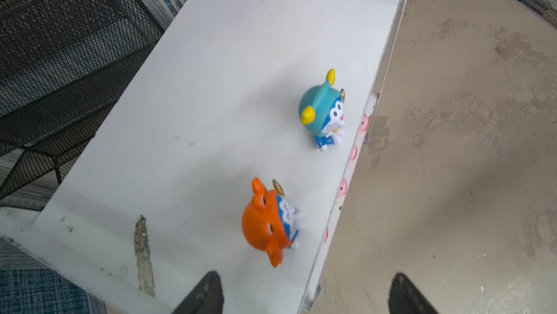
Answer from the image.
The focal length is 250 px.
Find which of the blue-hooded figurine near (320, 110) and the orange-hooded figurine near (266, 224) is closer to the robot's fingertips.
[1] the orange-hooded figurine
[2] the blue-hooded figurine
[1]
